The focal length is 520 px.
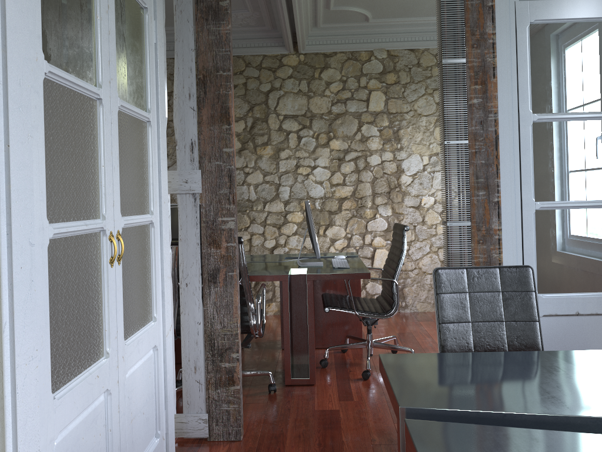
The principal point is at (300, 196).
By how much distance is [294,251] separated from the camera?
18.2 feet

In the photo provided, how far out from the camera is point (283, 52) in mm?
5543

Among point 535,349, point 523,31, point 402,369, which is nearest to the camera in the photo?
point 402,369

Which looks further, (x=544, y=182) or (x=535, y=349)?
(x=544, y=182)

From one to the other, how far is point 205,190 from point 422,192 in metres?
3.33

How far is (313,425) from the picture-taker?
2.83 metres

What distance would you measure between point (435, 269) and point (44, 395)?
155 centimetres

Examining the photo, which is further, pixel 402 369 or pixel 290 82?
pixel 290 82

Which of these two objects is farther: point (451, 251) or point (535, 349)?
point (451, 251)

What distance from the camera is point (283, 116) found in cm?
556

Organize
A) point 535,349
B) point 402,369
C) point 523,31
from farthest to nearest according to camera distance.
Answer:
point 523,31 → point 535,349 → point 402,369

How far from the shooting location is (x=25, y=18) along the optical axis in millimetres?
1250

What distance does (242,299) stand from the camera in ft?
10.2

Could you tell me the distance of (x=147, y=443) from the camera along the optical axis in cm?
209

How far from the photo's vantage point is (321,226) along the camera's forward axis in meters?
5.53

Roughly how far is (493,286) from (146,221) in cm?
149

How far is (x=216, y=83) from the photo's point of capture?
2676 mm

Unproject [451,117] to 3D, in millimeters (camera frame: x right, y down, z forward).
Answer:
(732, -387, 2536)

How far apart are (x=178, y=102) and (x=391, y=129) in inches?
128

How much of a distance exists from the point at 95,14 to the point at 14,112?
0.66m

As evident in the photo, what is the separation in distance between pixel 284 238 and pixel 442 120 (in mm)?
3204

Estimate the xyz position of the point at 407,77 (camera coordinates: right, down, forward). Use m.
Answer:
(1.13, -1.26, 5.51)

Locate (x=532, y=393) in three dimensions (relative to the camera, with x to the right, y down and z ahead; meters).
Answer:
(0.66, 0.56, 1.48)
